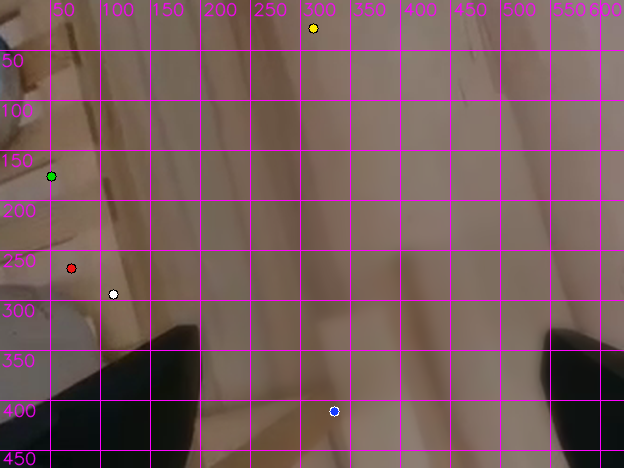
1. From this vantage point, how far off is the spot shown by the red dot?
~7.9 inches.
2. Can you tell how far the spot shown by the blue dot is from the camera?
~13.3 inches.
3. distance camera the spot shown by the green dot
~8.1 inches.
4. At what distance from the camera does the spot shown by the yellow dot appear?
~13.9 inches.
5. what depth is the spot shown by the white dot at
~7.6 inches.
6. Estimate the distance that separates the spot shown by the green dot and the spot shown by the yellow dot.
~7.8 inches.
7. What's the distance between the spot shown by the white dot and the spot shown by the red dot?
~0.7 inches.
